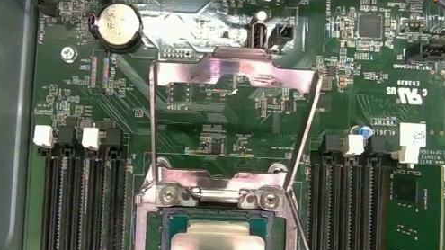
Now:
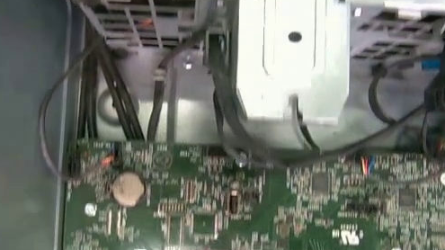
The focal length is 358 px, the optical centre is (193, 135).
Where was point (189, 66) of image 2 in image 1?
out of view
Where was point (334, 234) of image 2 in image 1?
[390, 91]
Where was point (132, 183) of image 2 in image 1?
[124, 17]
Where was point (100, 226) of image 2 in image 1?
[81, 77]
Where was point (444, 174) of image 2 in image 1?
out of view
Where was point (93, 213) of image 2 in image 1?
[72, 58]
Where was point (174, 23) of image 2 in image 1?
out of view
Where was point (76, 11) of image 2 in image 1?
out of view
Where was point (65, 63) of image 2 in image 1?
out of view
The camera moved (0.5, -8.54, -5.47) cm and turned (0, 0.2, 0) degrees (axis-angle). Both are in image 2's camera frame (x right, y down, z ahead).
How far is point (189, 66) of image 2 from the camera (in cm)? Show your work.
In image 1: out of view, so can't triangulate
Depth by eye ~ 24.4 cm
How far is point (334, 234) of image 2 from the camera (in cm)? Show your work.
In image 1: (390, 91)
Lens distortion: small
Corrected for the turn = (390, 91) rotated by (0, -0.2, 0) degrees = (388, 91)
Disparity in y = 91 - 234 = -143 px
Pixels from centre = 91 - 135 = -44 px
Depth = (focal length * move down - pixels from centre * move ahead) / disparity = (358 * (-8.54) - (-44) * (-5.47)) / (-143) = (-3057.32 - 240.68) / (-143) = -3298 / (-143) = 23.1 cm
